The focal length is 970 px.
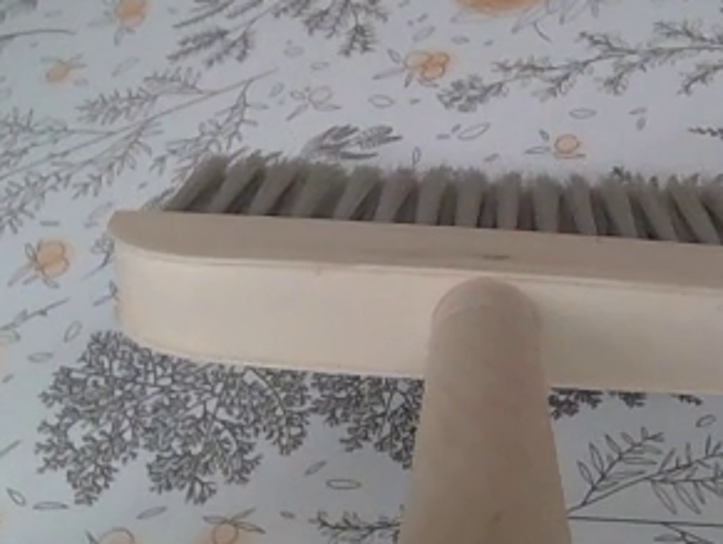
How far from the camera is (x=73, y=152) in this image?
14.51 inches

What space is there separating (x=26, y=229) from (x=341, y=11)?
0.465 ft

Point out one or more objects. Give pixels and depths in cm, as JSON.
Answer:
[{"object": "brush", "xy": [485, 279], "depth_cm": 18.3}]

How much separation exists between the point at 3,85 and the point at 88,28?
0.041 metres

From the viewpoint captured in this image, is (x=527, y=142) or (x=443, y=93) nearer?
(x=527, y=142)

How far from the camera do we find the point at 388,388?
0.884 ft

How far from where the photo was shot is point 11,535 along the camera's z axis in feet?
0.893

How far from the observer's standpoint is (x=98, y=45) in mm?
407

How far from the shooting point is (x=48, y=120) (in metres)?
0.384

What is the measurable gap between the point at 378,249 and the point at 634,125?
0.495ft

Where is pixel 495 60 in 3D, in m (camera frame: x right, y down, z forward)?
(0.048, -0.074, 0.343)

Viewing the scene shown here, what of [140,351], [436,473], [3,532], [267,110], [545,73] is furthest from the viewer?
[267,110]

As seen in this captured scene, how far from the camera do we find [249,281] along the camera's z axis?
189 mm

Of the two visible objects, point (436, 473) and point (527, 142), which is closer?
point (436, 473)

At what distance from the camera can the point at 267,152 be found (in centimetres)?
34.2

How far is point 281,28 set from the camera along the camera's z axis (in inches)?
15.11

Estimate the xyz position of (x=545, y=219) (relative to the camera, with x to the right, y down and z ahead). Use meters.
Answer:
(0.042, -0.012, 0.217)

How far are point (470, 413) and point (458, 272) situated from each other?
0.057 meters
